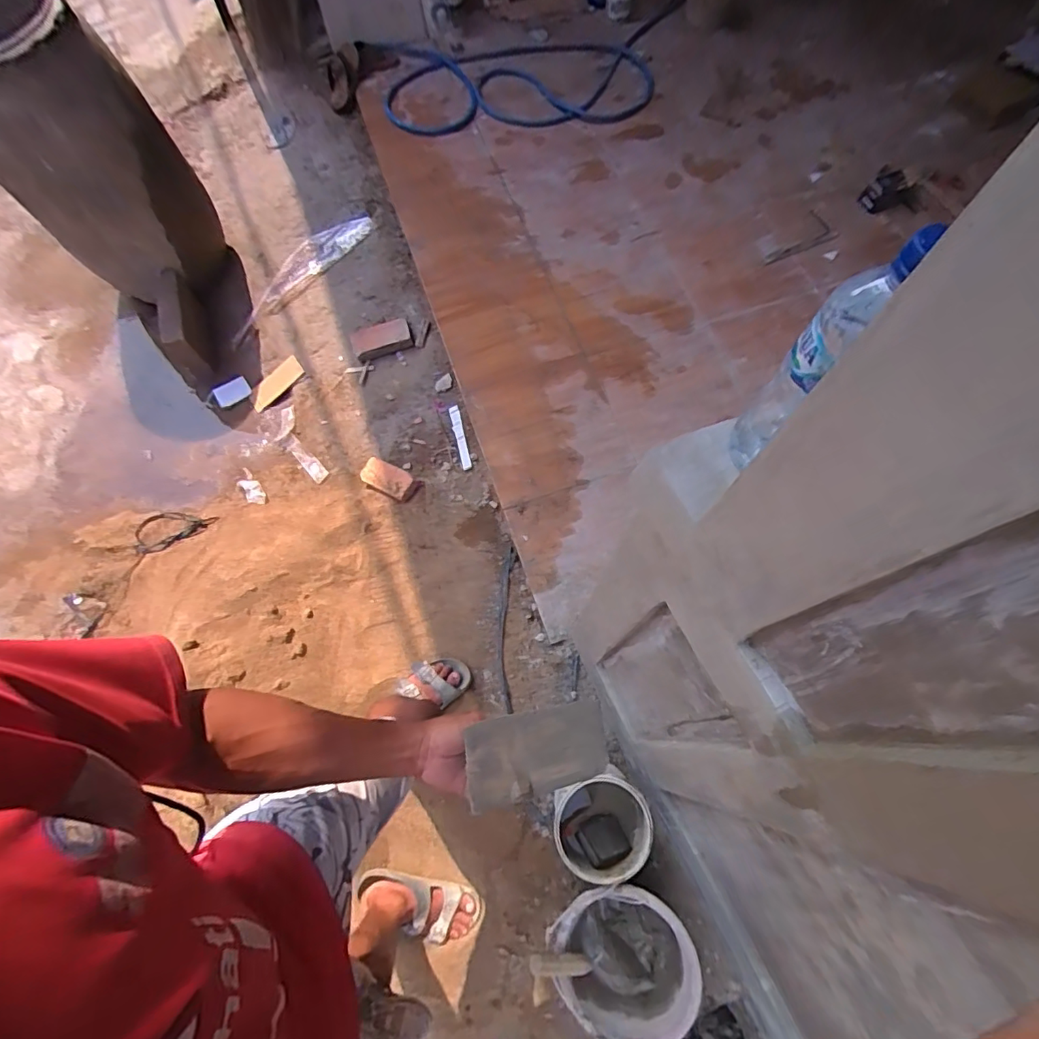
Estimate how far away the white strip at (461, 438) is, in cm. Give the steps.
Endpoints: (452, 405), (468, 471)
Physical size ≈ 19.4 cm
Size in pixels = √((468 − 452)² + (471 − 405)²) = 68 px
Focal length ≈ 520 px
Distance from the camera = focal length × physical size ÷ size in pixels = 520 × 19.4 ÷ 68 = 148.4 cm
